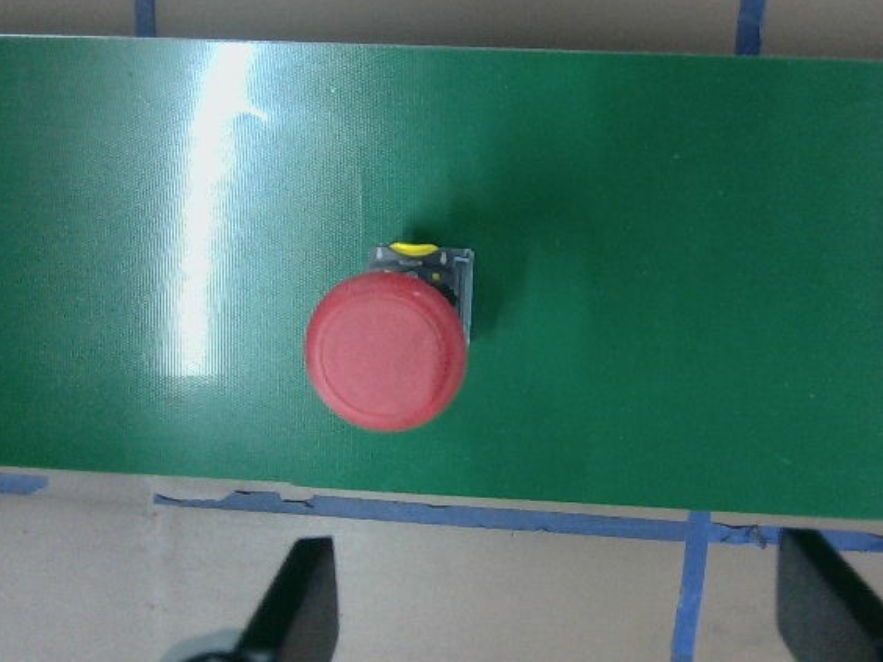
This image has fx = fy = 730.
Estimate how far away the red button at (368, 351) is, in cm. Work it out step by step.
Real size ≈ 4.1 cm
Edge pixels: (306, 351), (465, 351)
Size in the image = 465 − 306 = 159 px
Depth = focal length × real size ÷ size in the image = 730 × 4.1 ÷ 159 = 18.8 cm
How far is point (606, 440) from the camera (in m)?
0.25
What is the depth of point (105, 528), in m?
0.34
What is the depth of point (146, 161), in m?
0.24
